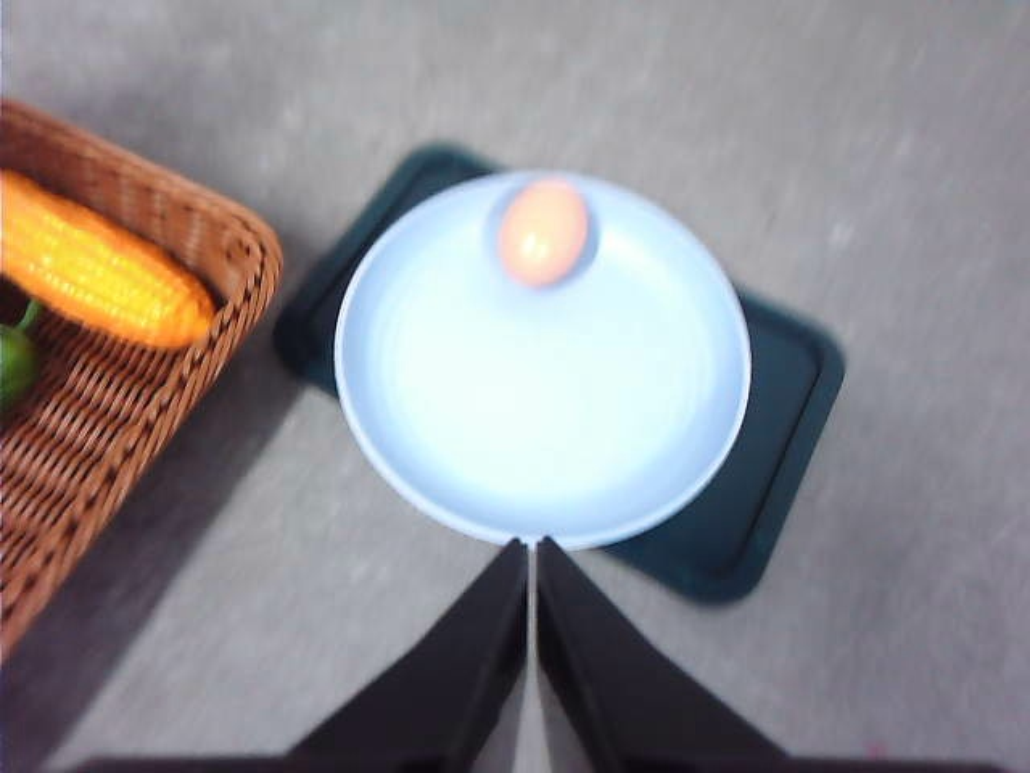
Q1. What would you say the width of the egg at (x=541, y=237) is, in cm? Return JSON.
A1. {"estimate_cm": 4.4}

